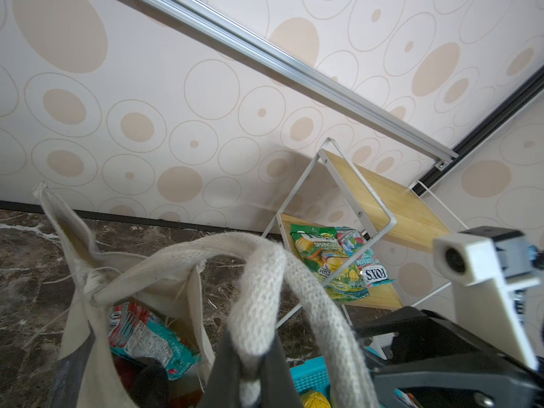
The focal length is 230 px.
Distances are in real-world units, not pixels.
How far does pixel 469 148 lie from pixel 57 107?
3.416ft

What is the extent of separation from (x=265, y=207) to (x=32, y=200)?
55.2 centimetres

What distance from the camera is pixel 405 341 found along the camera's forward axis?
8.37 inches

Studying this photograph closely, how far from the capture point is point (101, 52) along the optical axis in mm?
323

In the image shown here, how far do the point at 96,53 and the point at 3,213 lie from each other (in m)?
0.335

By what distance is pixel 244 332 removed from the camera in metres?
0.070

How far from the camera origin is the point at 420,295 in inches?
32.28

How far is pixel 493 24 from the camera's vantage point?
52.4cm

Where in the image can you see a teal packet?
(144, 335)

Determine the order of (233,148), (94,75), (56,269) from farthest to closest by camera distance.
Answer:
(233,148), (56,269), (94,75)

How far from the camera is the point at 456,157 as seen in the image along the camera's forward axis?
76.9 cm

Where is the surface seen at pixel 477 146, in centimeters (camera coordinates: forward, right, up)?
(76.0, 61.6, 16.3)

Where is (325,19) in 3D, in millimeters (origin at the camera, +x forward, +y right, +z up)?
(402, 89, 297)

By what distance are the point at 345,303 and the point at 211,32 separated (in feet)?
1.645

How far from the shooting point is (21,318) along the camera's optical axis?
0.991 ft

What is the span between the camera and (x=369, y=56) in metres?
0.477

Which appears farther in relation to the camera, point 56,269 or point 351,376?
point 56,269

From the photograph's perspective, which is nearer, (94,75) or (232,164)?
(94,75)
